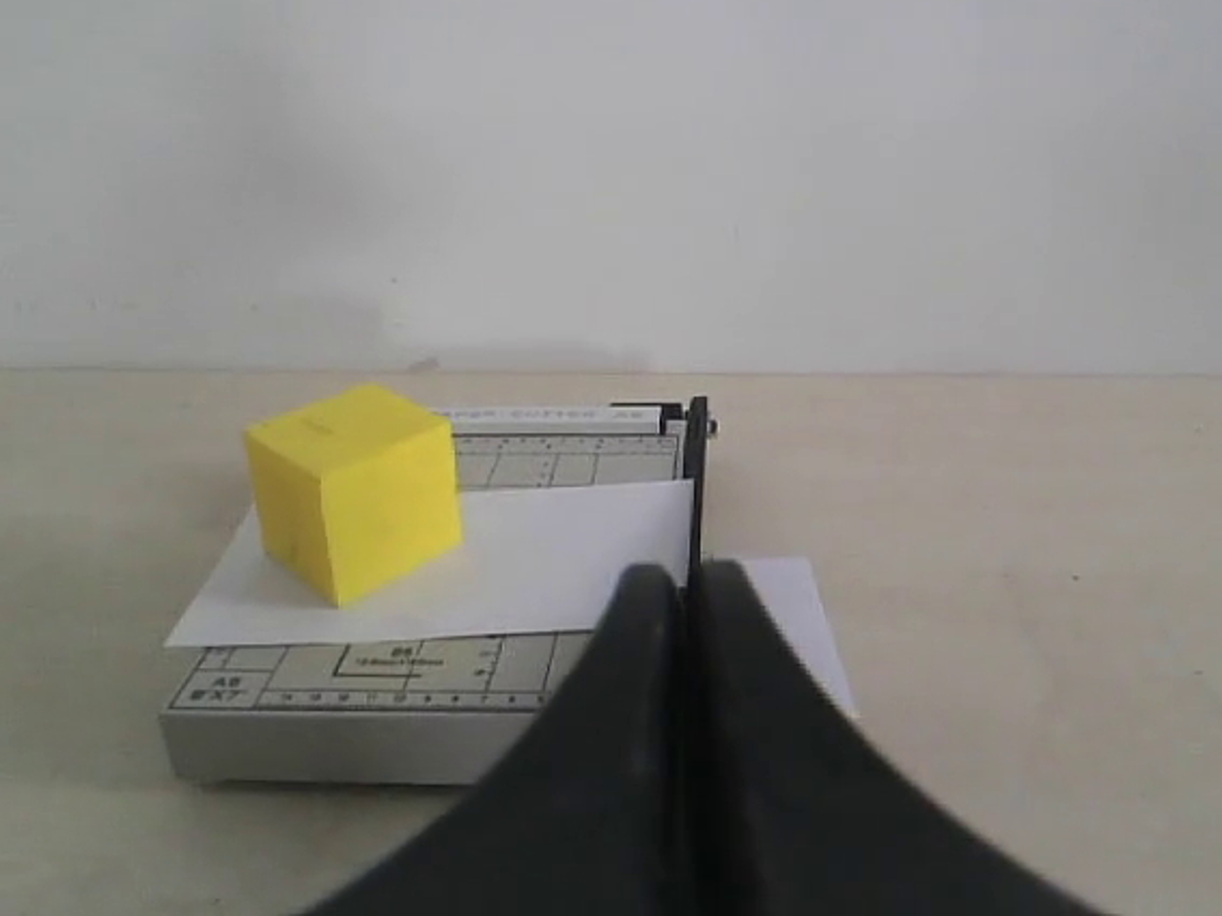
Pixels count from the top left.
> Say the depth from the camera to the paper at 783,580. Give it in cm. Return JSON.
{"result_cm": 49.0}
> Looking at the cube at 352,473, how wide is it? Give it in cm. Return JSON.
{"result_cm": 8.5}
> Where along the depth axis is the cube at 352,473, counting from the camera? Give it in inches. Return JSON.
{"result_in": 16.1}
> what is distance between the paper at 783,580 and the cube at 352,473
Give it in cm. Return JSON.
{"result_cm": 20.0}
